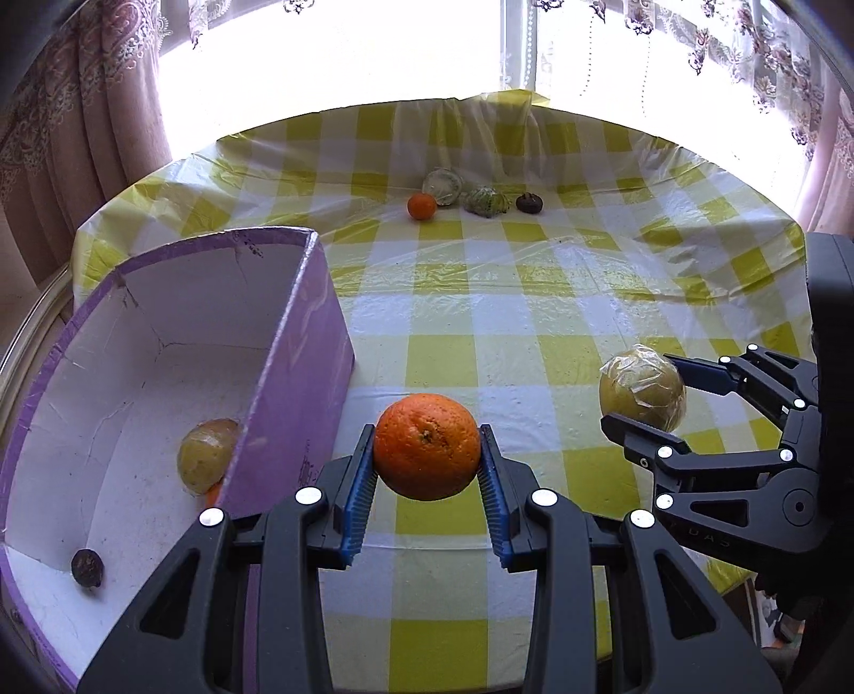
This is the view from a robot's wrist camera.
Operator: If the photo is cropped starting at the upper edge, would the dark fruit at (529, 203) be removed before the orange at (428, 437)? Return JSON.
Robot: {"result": "yes"}
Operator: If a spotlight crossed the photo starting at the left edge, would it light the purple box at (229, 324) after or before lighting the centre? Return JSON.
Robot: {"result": "before"}
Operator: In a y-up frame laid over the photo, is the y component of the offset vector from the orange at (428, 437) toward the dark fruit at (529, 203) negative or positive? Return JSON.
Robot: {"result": "positive"}
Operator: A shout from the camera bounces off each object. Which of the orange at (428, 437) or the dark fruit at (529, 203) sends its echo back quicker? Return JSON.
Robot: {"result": "the orange"}
